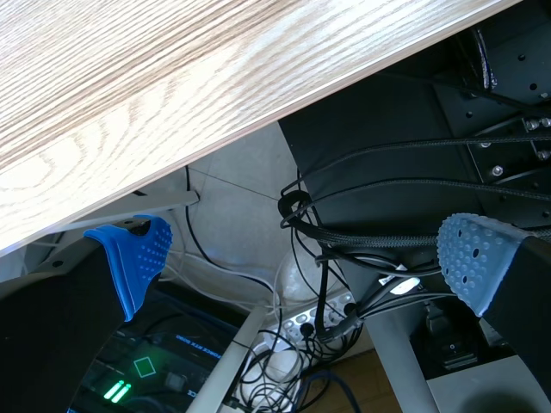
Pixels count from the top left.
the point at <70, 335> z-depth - 7.2 cm.
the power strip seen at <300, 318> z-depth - 81.8 cm.
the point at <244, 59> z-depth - 14.5 cm.
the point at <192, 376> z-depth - 70.8 cm.
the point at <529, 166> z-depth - 31.1 cm.
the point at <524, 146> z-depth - 31.1 cm.
